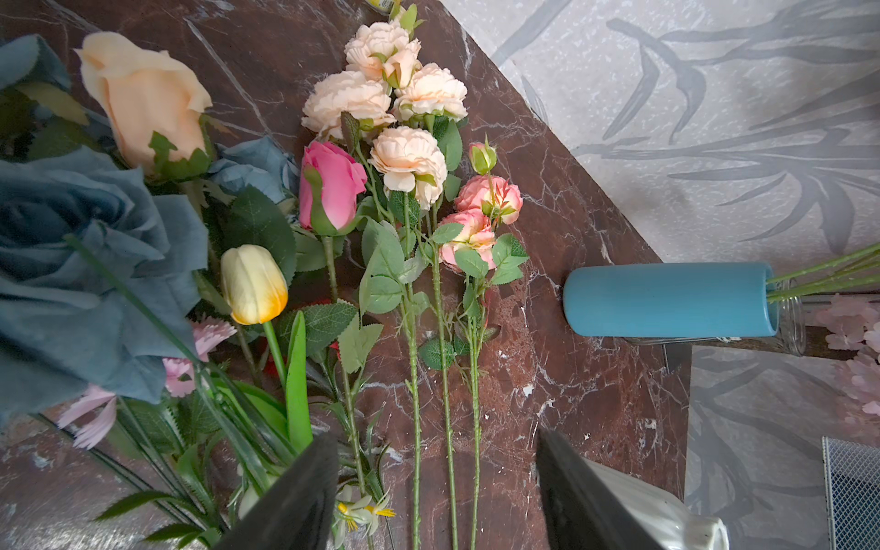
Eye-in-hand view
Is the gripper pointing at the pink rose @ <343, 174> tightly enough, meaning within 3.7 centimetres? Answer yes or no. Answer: No.
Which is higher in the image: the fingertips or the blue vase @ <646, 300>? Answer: In the image, the blue vase @ <646, 300> appears higher than the fingertips.
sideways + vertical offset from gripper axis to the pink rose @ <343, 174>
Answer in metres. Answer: The gripper should go 0.063 metres to the left and 0.050 metres up.
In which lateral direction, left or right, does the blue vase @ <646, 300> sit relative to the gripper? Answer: Going by the photo, right.
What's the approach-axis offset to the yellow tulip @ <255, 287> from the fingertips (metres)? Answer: That'd be 0.090 metres.
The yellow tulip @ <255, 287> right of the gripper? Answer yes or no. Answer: No.
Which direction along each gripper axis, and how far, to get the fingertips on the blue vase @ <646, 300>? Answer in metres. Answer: The TCP reaches the blue vase @ <646, 300> after a tool-frame translation of 0.254 metres to the right, 0.109 metres down and 0.258 metres forward.
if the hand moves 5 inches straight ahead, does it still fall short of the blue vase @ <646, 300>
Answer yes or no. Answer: Yes.
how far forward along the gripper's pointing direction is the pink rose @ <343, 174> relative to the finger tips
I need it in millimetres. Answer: 150 millimetres ahead.
